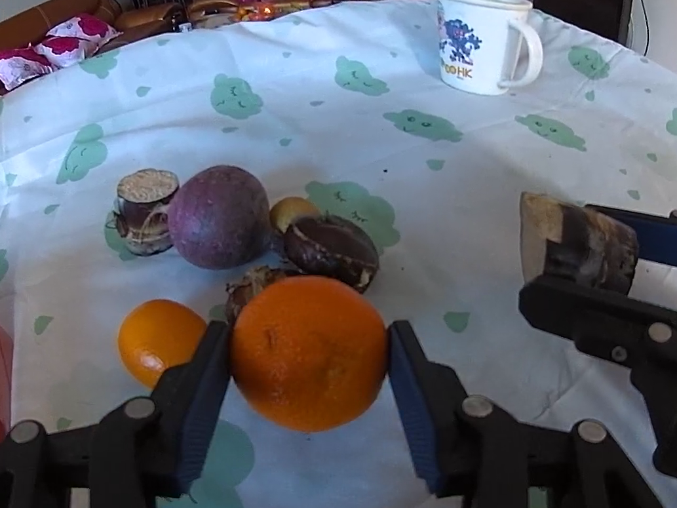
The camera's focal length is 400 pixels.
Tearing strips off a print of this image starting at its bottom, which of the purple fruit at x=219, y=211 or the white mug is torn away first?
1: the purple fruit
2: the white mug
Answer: 1
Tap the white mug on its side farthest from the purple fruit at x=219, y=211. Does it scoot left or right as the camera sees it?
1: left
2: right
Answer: 1
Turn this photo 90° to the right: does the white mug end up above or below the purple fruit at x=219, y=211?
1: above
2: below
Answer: 2
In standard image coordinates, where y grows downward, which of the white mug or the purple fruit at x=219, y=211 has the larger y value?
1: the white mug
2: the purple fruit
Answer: 2
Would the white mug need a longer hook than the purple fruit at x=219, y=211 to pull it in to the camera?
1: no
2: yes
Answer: 2
